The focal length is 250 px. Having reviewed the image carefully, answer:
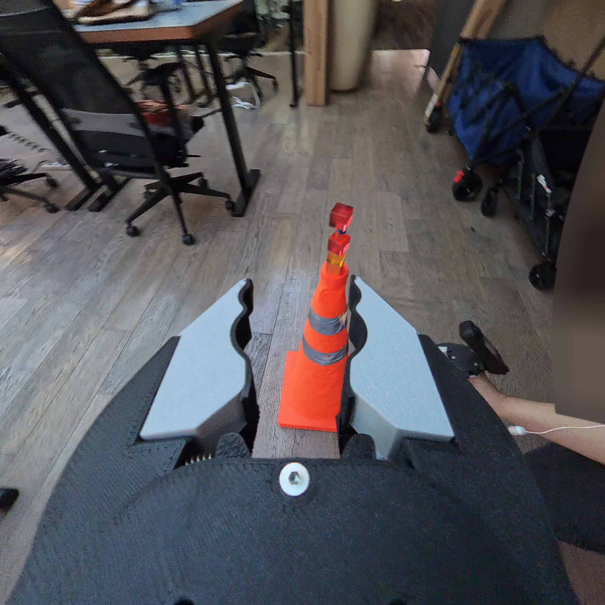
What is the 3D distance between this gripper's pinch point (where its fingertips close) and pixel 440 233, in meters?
1.641

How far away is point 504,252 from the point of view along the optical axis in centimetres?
140.1

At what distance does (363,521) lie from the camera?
4.5cm

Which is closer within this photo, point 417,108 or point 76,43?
point 76,43

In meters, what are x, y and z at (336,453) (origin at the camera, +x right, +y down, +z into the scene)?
(0.119, 0.524, 0.883)

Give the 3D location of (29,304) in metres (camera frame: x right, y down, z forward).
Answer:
(-1.419, 0.009, 1.321)

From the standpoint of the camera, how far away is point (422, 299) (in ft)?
4.079

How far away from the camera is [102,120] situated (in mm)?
1132

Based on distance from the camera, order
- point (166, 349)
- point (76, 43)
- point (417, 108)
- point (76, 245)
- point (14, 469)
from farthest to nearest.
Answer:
point (417, 108)
point (76, 245)
point (14, 469)
point (76, 43)
point (166, 349)

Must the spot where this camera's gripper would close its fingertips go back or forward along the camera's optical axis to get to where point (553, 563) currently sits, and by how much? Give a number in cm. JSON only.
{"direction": "back", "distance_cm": 11.0}

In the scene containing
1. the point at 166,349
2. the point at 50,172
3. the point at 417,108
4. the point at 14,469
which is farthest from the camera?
the point at 417,108

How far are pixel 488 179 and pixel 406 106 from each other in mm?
1487

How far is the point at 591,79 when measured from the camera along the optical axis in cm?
133.3

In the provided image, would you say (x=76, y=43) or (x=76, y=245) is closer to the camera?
(x=76, y=43)

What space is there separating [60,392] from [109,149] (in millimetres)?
1135

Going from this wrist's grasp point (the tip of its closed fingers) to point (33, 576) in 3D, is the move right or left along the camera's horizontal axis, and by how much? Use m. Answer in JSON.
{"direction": "left", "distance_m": 0.044}

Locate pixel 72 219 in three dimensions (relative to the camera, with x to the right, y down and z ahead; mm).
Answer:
(-1568, -565, 1734)

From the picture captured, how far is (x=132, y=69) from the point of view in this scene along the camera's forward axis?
374.7 cm

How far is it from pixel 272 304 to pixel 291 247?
412 mm

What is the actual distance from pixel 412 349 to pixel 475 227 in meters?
1.821

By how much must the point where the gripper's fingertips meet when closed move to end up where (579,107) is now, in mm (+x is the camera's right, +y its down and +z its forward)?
(1388, -960, 1116)

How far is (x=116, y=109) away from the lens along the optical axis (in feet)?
3.479

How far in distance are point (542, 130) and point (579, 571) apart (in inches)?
68.08

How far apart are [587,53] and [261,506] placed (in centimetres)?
257.6

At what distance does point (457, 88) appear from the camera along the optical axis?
184.3cm

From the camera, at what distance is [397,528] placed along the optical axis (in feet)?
0.143

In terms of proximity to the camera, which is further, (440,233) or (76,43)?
(440,233)
